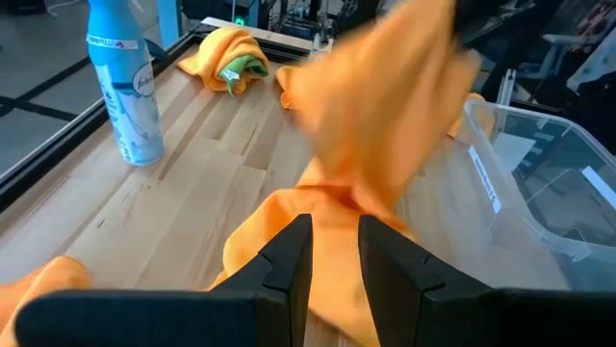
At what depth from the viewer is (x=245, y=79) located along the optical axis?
0.654 m

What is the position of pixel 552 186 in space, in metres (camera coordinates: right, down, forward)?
(0.377, 0.016, 0.479)

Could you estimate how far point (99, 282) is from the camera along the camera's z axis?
0.323 metres

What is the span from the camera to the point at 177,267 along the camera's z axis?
0.351 m

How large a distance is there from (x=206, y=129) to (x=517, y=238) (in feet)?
1.533

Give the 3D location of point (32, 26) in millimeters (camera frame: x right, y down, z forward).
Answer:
(-2150, -1156, 2392)

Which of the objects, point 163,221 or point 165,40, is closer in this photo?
point 163,221

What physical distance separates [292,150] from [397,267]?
1.530ft

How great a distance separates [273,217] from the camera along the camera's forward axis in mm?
390

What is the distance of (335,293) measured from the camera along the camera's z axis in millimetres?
316

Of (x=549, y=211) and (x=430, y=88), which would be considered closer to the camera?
(x=430, y=88)

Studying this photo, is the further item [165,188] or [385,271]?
[165,188]

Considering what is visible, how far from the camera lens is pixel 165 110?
1.795 feet

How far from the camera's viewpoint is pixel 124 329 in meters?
0.036

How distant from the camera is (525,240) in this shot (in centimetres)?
31.1

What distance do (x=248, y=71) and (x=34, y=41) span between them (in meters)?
2.574

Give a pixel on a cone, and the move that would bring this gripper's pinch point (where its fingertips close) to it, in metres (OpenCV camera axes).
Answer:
(385, 107), offset (0.046, -0.070, 0.124)

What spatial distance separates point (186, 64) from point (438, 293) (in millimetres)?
706
